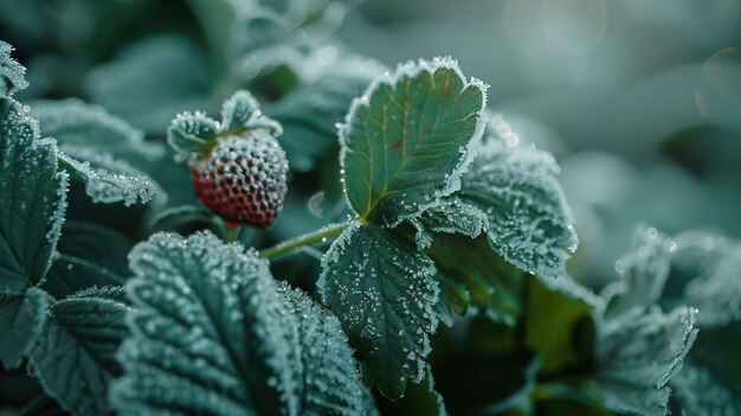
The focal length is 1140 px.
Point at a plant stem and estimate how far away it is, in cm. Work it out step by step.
Position in the image: (303, 241)
Edges: (262, 255), (348, 223)
Size in the image = √((348 − 262)² + (255 − 223)²) = 92 px
Actual size ≈ 2.3 cm
Depth = focal length × actual size ÷ size in the image = 1140 × 2.3 ÷ 92 = 28.5 cm
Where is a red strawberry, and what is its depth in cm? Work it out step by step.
Position in the image: (243, 178)
Edges: (193, 157), (282, 197)
Size in the image = √((282 − 193)² + (197 − 157)²) = 98 px
Actual size ≈ 2.4 cm
Depth = focal length × actual size ÷ size in the image = 1140 × 2.4 ÷ 98 = 27.9 cm
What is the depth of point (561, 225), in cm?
27.8
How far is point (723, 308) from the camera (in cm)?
34.3
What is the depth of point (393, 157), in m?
0.271
